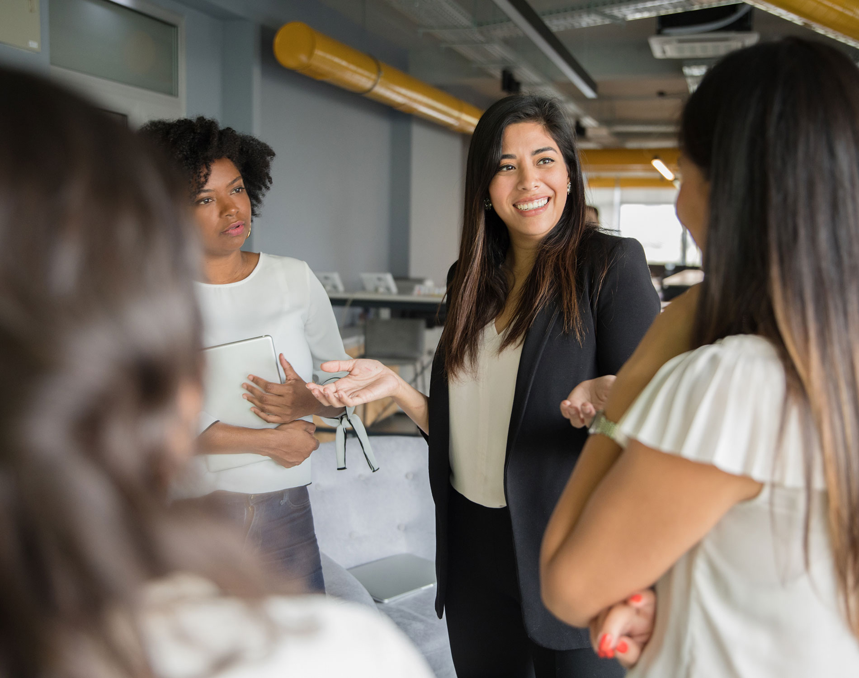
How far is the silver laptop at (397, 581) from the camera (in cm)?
238.5
